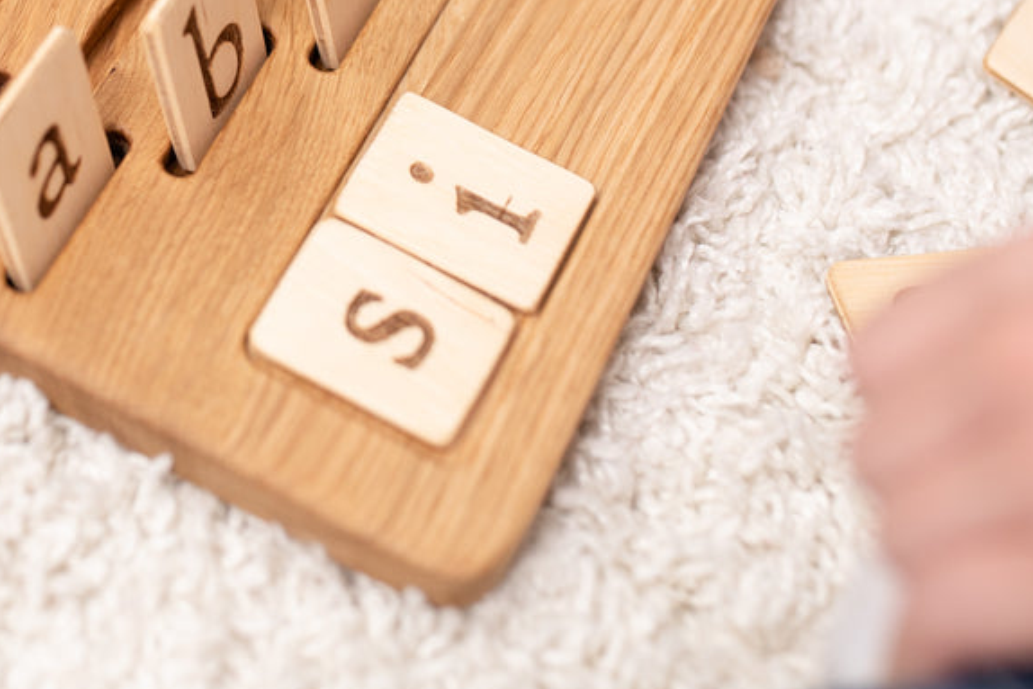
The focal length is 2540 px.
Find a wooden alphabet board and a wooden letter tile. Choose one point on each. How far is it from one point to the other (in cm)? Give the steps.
Wooden alphabet board: pixel (173, 274), depth ≈ 49.7 cm
Wooden letter tile: pixel (40, 155), depth ≈ 48.3 cm
Offset in the image plane ≈ 3.5 cm
Depth offset = 49.7 − 48.3 = 1.4 cm
Total distance = √(offset in the image plane² + depth offset²) = √(3.5² + 1.4²) = 3.8 cm
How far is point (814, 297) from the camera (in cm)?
53.4
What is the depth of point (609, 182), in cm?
51.7
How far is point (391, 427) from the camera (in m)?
0.485
